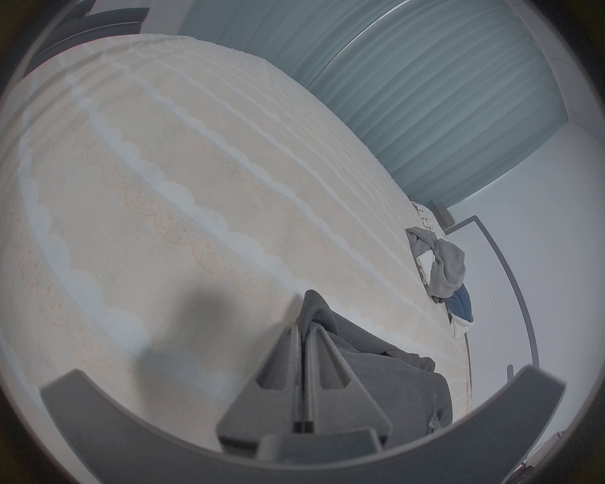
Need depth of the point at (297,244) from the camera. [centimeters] Depth: 13.5cm.
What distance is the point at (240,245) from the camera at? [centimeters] 10.3cm, roughly.
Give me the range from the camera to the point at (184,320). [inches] It's 2.5in away.
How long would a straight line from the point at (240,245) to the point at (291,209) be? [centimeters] I'd say 6.6cm.
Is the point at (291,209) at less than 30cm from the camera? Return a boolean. true
